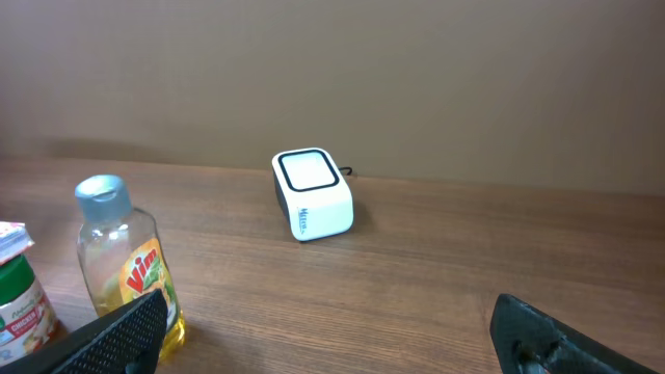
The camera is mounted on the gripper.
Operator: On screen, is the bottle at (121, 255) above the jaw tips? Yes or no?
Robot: Yes.
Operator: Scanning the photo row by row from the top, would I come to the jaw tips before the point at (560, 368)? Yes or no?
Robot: Yes.
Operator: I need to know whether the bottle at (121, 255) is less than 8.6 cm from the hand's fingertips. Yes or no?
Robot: No.
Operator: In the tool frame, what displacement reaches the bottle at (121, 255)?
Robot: 15.3 cm to the left, 7.6 cm down, 12.9 cm forward.
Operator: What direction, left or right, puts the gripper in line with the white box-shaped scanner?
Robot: Left.
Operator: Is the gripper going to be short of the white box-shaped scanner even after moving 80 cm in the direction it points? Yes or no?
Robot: No.
